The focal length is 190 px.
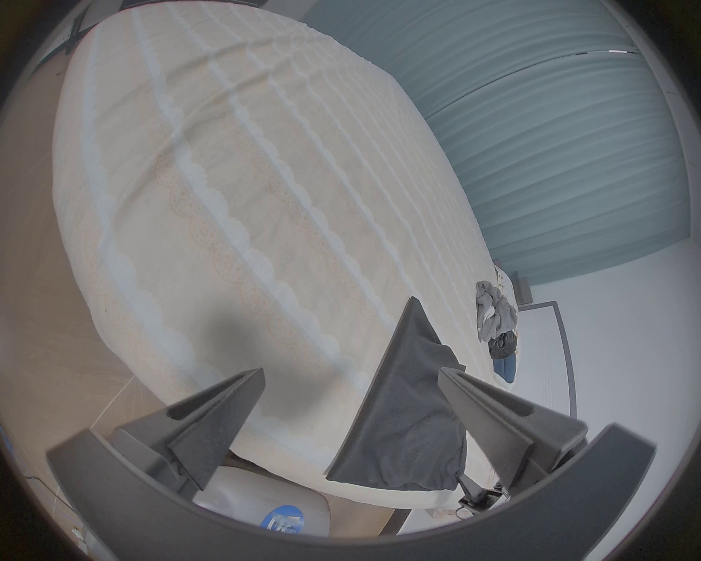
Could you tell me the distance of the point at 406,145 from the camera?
1.406ft

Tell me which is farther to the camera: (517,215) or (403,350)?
(517,215)

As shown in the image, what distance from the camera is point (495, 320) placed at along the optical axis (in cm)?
50.0

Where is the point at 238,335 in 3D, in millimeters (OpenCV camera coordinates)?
(-73, 36, 112)

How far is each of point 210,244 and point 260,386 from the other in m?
0.10

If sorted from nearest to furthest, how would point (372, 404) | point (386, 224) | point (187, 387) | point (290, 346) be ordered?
point (187, 387) → point (290, 346) → point (372, 404) → point (386, 224)

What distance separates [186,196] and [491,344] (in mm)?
890

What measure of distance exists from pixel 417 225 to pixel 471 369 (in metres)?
0.39

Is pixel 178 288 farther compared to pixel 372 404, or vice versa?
pixel 372 404

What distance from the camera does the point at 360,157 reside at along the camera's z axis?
25.8cm

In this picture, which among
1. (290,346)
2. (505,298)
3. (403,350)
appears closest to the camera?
(290,346)

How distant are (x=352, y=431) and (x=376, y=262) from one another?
0.599 feet

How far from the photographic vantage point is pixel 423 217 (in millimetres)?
366

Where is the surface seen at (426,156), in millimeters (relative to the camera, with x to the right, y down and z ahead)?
(269, -429, 558)

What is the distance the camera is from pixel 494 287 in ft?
2.03

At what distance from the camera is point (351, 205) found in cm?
21.9

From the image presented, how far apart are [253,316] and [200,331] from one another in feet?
0.12

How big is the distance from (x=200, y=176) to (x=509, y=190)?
1773 millimetres

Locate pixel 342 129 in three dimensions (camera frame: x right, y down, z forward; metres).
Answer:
(-0.010, -0.233, 0.245)

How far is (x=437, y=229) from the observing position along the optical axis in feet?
1.35

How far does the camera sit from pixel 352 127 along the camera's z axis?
26.5 centimetres

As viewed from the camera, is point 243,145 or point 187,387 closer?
point 187,387

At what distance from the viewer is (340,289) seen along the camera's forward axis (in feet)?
0.59
